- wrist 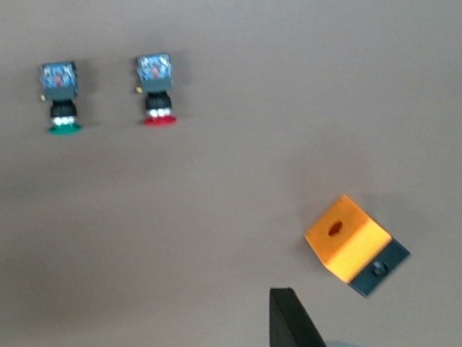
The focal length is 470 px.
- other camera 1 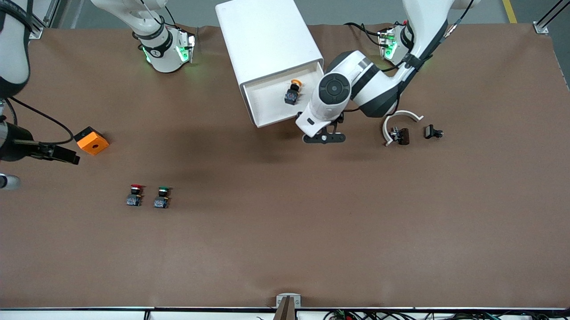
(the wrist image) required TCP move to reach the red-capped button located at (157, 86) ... Right: 0.3 inches, then up: 2.5 inches, then forward: 13.6 inches
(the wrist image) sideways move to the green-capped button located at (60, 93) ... Left: 3.8 inches
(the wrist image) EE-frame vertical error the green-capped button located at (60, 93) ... Up: 2.2 inches
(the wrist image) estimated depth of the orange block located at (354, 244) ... 19.5 inches
